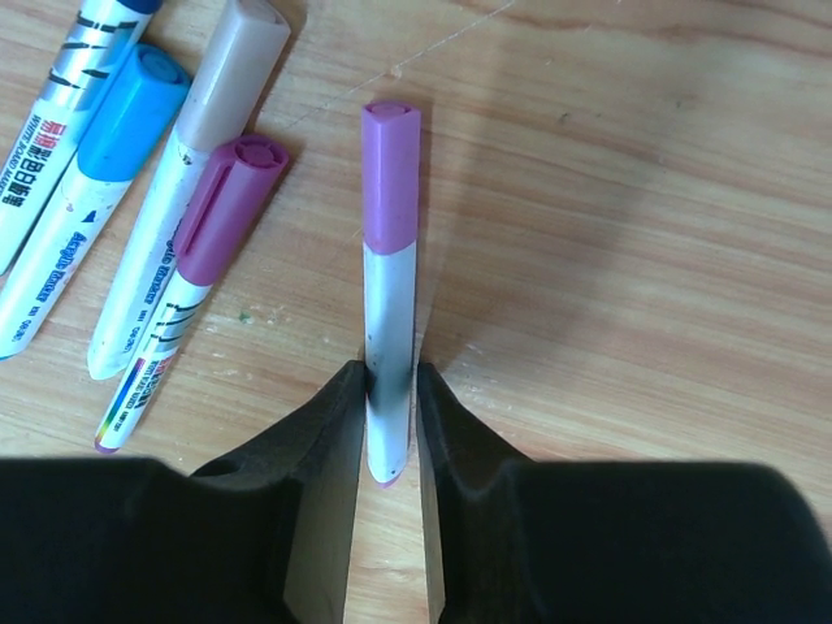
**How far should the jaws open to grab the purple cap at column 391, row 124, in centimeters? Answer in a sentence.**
The breadth of the purple cap at column 391, row 124 is about 1.2 centimeters.

